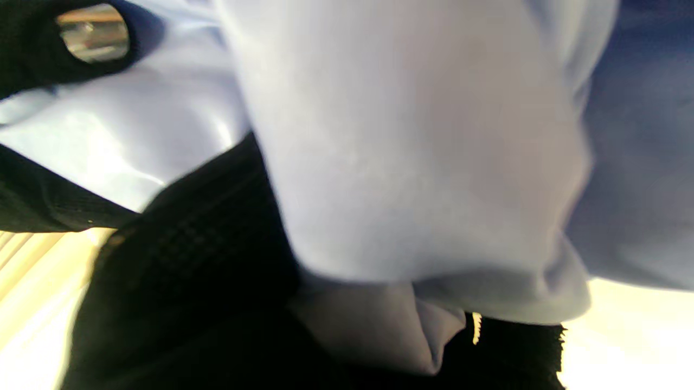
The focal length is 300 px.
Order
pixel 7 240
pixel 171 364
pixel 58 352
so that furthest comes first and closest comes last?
pixel 7 240, pixel 58 352, pixel 171 364

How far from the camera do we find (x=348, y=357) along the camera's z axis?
6.6cm

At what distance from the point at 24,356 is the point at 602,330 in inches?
22.38

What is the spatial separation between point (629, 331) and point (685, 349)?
0.111 feet

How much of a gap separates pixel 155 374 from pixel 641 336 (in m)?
0.292

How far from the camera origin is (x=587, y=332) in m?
0.213

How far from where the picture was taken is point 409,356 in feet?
0.226

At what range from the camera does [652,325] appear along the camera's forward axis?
0.673ft

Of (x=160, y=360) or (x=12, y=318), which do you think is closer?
(x=160, y=360)

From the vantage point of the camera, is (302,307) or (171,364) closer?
(171,364)

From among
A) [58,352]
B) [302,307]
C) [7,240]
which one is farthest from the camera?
[7,240]

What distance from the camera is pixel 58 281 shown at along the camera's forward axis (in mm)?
349

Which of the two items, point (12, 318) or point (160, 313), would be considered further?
point (12, 318)

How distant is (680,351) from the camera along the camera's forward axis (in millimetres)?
197

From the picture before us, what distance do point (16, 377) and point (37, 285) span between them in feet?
0.327

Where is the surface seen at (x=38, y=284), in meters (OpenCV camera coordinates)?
(-0.380, 0.103, 0.353)

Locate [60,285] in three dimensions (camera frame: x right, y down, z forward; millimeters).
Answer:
(-347, 102, 347)

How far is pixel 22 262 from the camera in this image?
1.209 feet

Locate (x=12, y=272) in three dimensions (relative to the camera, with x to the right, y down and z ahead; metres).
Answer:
(-0.428, 0.092, 0.366)

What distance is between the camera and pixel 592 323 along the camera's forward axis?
0.215m

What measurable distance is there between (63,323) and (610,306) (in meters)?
0.536

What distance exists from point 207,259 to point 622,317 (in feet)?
0.927

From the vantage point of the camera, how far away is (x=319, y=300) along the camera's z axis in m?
0.069
